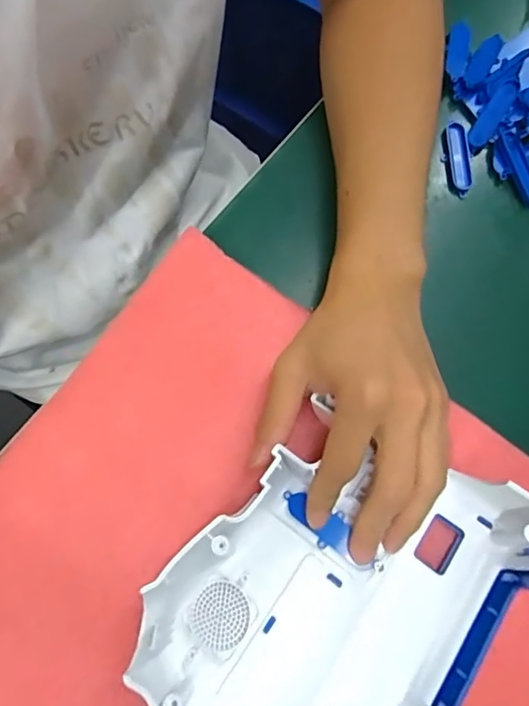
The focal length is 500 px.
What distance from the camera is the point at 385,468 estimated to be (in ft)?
0.83

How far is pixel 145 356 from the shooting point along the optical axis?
0.30m

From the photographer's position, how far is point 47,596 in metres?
0.29

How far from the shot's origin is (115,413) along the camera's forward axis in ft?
0.99

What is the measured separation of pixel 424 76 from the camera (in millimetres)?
298

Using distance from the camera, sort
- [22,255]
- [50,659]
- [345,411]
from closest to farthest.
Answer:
[345,411] → [50,659] → [22,255]

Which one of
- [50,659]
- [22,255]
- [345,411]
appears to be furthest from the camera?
[22,255]

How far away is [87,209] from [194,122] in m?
0.11

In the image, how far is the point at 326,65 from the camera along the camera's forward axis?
1.063 ft

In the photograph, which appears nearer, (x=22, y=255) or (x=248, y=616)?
(x=248, y=616)

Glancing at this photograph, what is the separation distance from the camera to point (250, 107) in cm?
78.5

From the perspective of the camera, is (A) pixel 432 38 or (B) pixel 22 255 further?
(B) pixel 22 255

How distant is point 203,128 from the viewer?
38.5 cm

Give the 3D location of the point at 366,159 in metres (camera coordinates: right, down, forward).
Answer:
(0.061, -0.116, 0.293)

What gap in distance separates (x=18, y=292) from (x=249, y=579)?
257 millimetres

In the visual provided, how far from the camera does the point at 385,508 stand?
0.26 m

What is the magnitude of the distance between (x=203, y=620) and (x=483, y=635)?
14.0cm

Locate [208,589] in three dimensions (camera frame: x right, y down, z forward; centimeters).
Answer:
(-3.1, 12.6, 27.6)

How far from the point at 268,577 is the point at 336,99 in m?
0.29

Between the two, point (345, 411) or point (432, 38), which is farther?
point (432, 38)

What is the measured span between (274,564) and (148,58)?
0.30m

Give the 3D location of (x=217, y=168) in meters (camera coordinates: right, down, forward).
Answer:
(-0.049, -0.191, 0.498)

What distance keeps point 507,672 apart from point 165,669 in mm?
186
